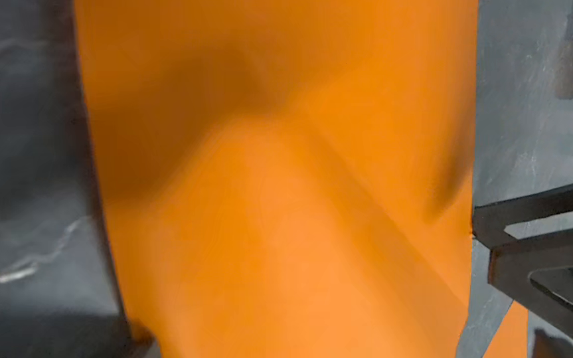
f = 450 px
1. Next, the distance between point (x=241, y=105) and point (x=38, y=79). Use m.
0.044
2. Can you tell how far point (x=370, y=30) is from the camera in m?
0.144
3. Depth reading at point (x=10, y=215) in m?
0.082
